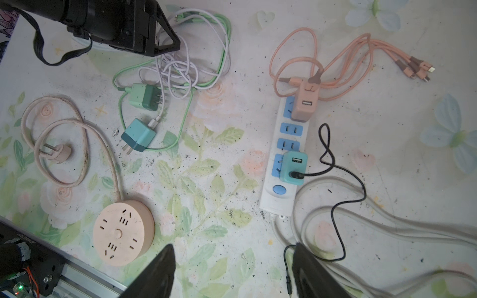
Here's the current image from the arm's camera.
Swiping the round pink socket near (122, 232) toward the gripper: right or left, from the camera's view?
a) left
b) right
b
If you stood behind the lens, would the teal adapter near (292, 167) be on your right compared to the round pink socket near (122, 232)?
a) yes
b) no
a
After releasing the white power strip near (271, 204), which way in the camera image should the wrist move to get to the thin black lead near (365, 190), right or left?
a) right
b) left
a
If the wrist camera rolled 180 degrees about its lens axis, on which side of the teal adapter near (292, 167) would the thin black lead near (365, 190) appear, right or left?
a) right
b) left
b
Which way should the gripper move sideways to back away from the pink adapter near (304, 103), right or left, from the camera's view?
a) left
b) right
a
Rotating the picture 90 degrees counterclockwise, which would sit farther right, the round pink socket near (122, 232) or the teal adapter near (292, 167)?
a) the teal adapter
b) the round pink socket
b
